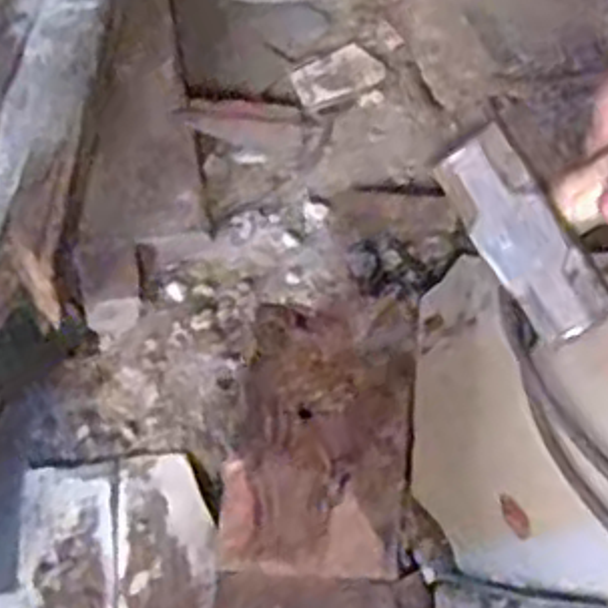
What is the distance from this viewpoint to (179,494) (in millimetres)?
636

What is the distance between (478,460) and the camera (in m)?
0.62

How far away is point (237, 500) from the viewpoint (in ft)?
1.70

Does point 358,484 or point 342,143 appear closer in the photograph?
point 358,484

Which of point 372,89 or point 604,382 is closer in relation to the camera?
point 604,382

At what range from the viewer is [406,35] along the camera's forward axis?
777mm

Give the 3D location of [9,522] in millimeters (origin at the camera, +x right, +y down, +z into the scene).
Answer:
(-163, 121, 641)

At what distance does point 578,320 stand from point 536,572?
0.14 metres

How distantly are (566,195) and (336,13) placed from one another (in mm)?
280

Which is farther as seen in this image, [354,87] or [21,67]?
[354,87]

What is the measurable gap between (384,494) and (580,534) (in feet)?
0.51

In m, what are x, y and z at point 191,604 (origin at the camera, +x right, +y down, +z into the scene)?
(-0.059, 0.160, 0.610)

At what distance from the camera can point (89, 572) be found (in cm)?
62.3

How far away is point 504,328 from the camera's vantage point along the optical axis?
0.65 metres

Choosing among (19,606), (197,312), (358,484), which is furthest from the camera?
(197,312)

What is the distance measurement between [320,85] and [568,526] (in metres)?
0.33

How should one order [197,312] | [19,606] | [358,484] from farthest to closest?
1. [197,312]
2. [19,606]
3. [358,484]

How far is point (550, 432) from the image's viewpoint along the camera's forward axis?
0.63 meters

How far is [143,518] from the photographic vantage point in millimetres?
631

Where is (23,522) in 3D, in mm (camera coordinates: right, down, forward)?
(-155, 121, 640)

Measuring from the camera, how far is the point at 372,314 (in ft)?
1.92

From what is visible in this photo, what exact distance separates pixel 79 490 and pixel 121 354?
90 millimetres

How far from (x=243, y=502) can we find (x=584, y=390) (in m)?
0.23
